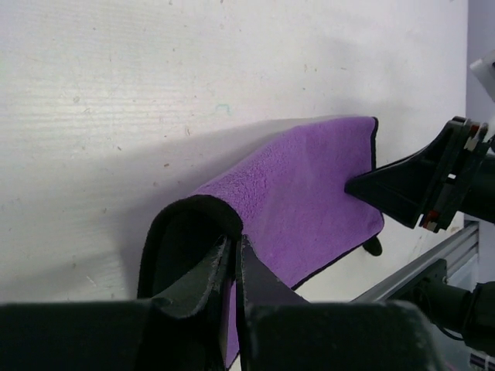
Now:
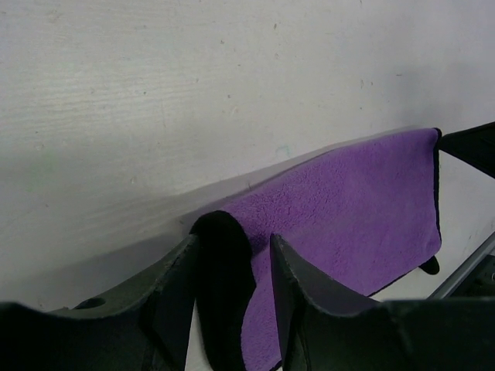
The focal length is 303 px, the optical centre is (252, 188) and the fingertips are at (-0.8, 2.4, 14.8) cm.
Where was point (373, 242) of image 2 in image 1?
[313, 221]
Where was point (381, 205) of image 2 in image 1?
[322, 186]
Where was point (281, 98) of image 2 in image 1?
[225, 63]
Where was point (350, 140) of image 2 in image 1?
[294, 117]
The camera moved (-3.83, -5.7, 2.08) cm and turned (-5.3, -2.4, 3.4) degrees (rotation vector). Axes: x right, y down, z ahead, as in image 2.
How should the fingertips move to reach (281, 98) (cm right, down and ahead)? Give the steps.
In image 1: (225, 63)
Lens distortion: small
Corrected for the turn = (225, 63) rotated by (5.3, 2.4, -3.4) degrees = (228, 31)
Parallax in y = 31 - 98 = -67 px
Pixels from centre = 31 - 188 = -157 px
Depth = (focal length · move down - pixels from centre · move ahead) / parallax = (303 · (-5.7) - (-157) · 2.08) / (-67) = (-1727.1 - (-326.56)) / (-67) = -1400.54 / (-67) = 20.9 cm
Right of the camera = (x - centre x) · depth / focal length = (281 - 252) · 20.9 / 303 = 2.0 cm
Down from the camera = (y - centre y) · depth / focal length = (98 - 188) · 20.9 / 303 = -6.2 cm
Offset = (right, down, depth) - fingertips = (2.0, -6.2, 20.9) - (-0.8, 2.4, 14.8) = (2.8, -8.6, 6.1) cm
If I closed now, would that point be between the fingertips? no
